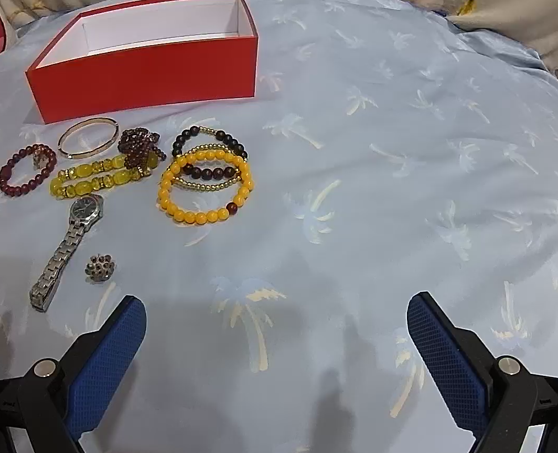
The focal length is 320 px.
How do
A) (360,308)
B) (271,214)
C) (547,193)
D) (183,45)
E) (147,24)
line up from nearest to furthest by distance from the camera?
(360,308) < (271,214) < (183,45) < (547,193) < (147,24)

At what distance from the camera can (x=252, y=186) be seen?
0.222 metres

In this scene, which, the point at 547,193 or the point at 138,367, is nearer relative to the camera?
the point at 138,367

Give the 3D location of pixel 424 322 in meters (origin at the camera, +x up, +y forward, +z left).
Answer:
(-0.033, 0.099, -0.049)

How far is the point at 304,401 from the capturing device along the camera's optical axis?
0.480ft

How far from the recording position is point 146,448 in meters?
0.123

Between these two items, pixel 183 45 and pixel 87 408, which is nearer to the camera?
pixel 87 408

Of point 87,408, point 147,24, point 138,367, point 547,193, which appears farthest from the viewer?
point 147,24

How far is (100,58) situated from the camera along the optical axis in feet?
0.736

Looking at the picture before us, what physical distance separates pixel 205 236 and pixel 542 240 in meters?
0.281

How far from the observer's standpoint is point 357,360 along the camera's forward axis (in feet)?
0.527

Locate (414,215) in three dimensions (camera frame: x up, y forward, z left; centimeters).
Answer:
(0.7, 22.4, -9.9)

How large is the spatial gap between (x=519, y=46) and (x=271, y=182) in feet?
2.182

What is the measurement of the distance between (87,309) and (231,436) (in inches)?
4.23

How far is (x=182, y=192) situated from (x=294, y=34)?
0.998 feet

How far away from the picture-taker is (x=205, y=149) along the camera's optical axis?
246 mm

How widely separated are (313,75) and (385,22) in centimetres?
22.6

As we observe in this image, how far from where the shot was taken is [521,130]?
33.3 cm

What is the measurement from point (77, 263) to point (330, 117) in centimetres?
24.3

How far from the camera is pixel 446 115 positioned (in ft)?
1.045

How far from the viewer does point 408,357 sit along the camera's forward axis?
162 mm

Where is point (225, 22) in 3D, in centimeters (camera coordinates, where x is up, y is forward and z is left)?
(26.6, 36.0, 7.1)

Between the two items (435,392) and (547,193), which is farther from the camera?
(547,193)
